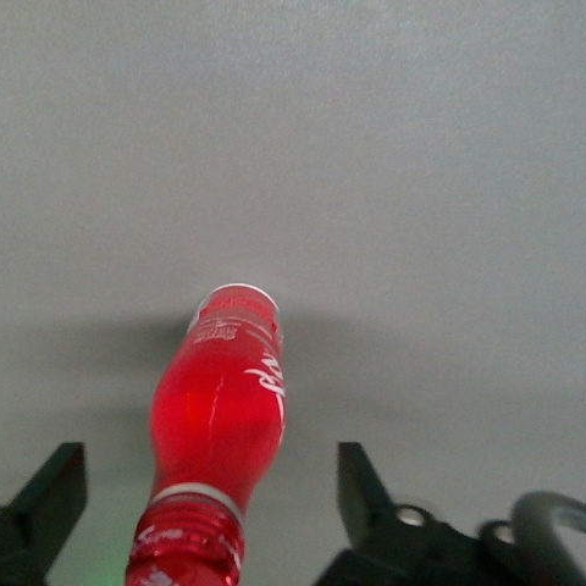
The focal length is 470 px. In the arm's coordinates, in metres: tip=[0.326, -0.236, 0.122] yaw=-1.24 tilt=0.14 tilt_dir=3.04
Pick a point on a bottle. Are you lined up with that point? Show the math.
Bottle: at (219, 408)
Where the gripper would land: (232, 324)
Error right in the picture ≈ 0.006 m (as if seen from straight overhead; perspective puts the point's pixel left of the landing spot)
Error up in the picture ≈ 0.021 m (as if seen from straight overhead; perspective puts the point's pixel below the landing spot)
Picture right, in the arm's axes = (cos(yaw), sin(yaw)) = (cos(-1.24), sin(-1.24)) = (0.325, -0.946)
Picture up, in the arm's axes = (-sin(yaw), cos(yaw)) = (0.946, 0.325)
Move = error right · picture right + error up · picture up = 0.006 · (0.325, -0.946) + 0.021 · (0.946, 0.325) = (0.022, 0.001) m
New position = tip + move = (0.326, -0.236) + (0.022, 0.001) = (0.348, -0.235) m
Length of the move = √(0.022² + 0.001²) = 0.022 m
Lined up (within 0.02 m)? 0.022 ≥ 0.02, so no
